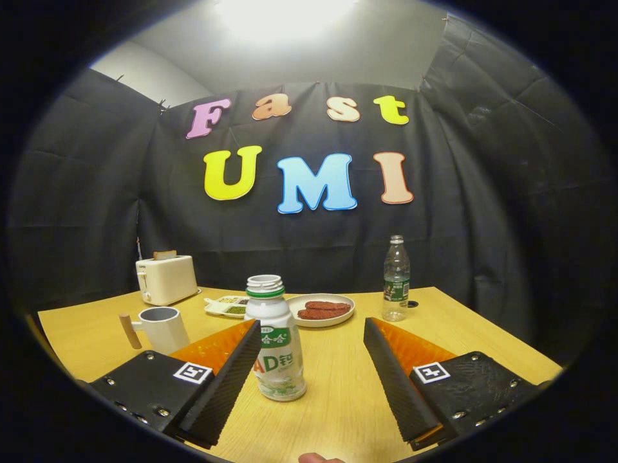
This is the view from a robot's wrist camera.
* **viewer distance to the bottle at (277, 341):** 17 cm
* **the cup at (163, 327) z distance from camera:** 23 cm
* **viewer distance to the surface at (393, 256):** 44 cm
* **larger camera distance the surface at (187, 303) or the wooden table at (477, 334):** the surface at (187, 303)
* **the surface at (376, 382) or the surface at (293, 182) farther away:** the surface at (293, 182)
